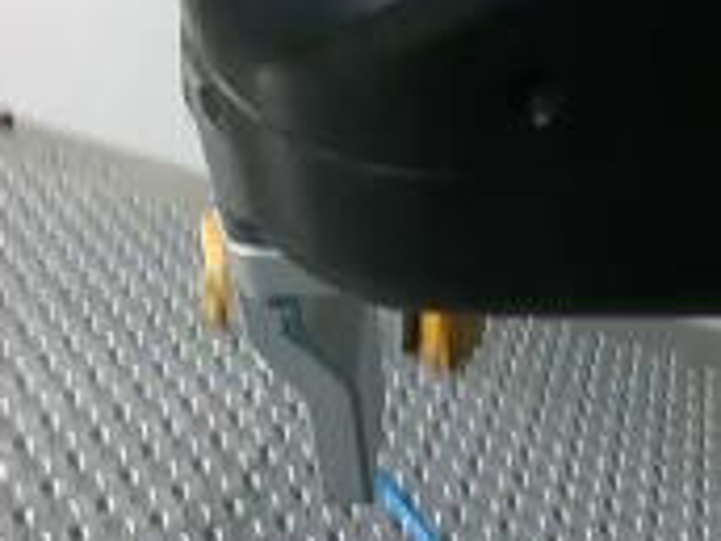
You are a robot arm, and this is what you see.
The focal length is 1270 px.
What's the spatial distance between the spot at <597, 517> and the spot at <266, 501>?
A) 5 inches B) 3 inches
A
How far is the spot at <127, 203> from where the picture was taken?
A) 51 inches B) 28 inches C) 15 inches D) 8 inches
B
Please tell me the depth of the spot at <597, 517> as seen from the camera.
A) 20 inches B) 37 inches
A
